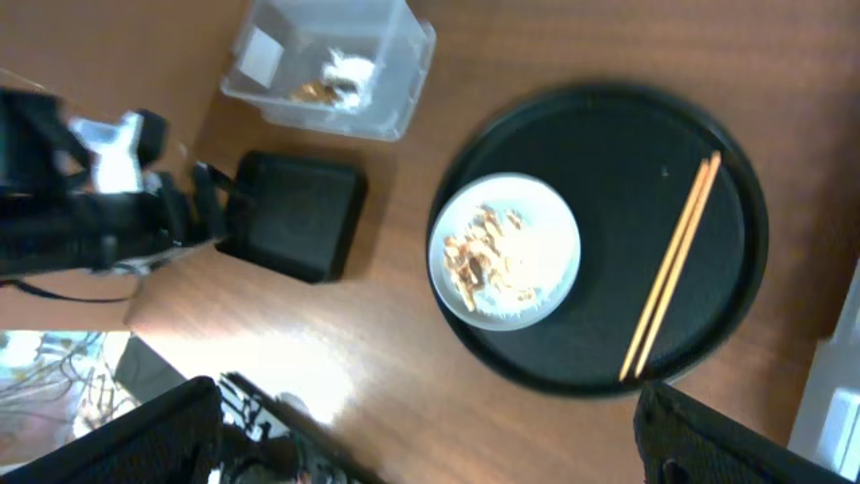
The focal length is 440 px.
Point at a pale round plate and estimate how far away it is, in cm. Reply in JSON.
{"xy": [515, 192], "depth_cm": 54.5}
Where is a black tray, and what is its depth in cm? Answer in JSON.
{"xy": [613, 141], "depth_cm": 50.7}
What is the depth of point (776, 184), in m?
0.428
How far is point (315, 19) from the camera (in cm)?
75.0
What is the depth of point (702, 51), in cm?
48.6
